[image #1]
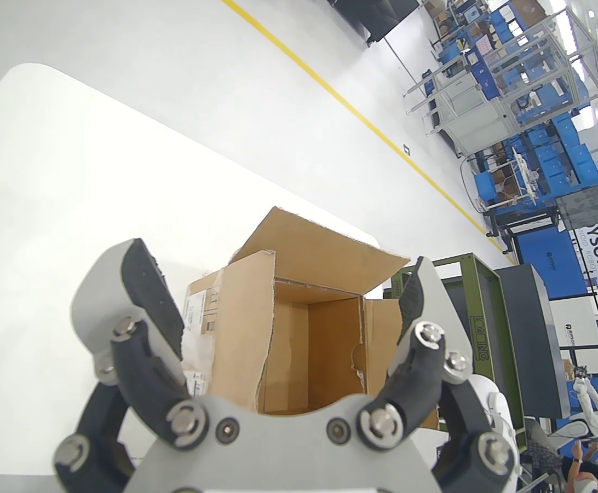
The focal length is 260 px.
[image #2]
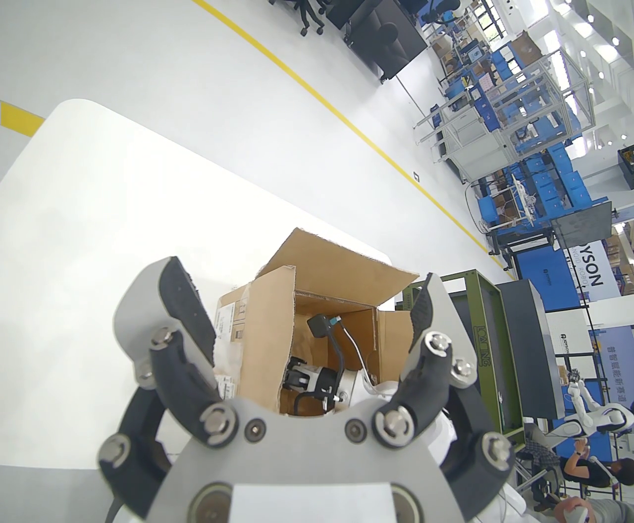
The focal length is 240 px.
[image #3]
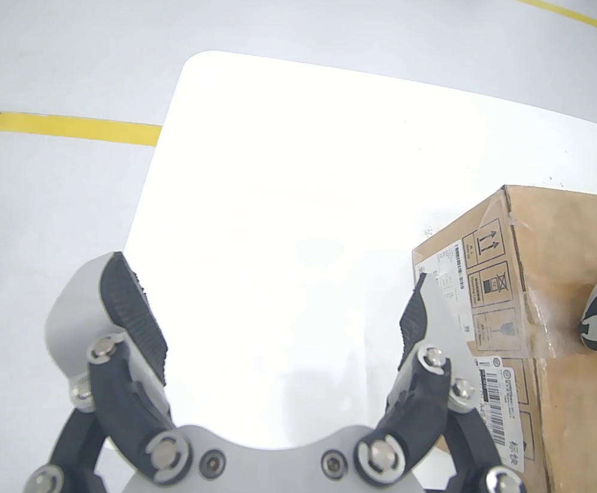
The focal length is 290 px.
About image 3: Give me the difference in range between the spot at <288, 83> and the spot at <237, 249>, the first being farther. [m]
0.1
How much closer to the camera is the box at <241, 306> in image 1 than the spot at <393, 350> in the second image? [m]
0.2
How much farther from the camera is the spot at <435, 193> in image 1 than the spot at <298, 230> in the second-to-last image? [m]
3.0
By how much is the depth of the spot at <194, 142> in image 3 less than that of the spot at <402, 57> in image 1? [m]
3.4
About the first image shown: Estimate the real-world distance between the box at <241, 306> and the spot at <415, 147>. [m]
3.6
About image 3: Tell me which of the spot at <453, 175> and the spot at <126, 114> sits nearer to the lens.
spot at <453, 175>
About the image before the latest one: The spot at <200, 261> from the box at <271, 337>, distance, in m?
0.3
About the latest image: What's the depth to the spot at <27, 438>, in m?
0.7
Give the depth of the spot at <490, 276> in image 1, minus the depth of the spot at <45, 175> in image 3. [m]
0.2
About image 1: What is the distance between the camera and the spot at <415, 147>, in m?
3.3
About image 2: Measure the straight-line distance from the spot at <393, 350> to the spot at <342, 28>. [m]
3.8
